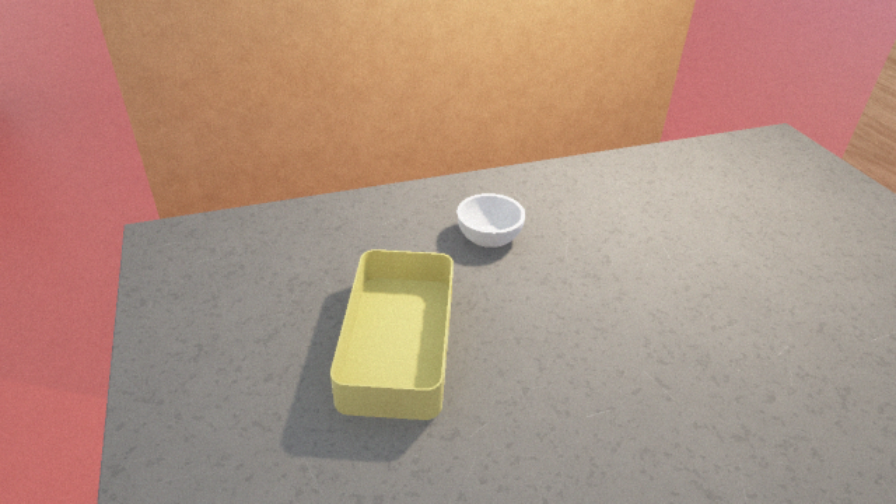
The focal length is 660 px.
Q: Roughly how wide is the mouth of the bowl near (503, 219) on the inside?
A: 7.7 cm
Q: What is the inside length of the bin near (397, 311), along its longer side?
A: 19.7 cm
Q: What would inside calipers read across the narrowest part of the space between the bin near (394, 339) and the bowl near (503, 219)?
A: 6.6 cm
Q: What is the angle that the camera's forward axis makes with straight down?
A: 52°
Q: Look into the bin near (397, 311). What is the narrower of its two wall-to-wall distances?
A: 10.2 cm
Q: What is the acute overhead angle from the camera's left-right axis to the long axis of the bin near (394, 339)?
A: 86°
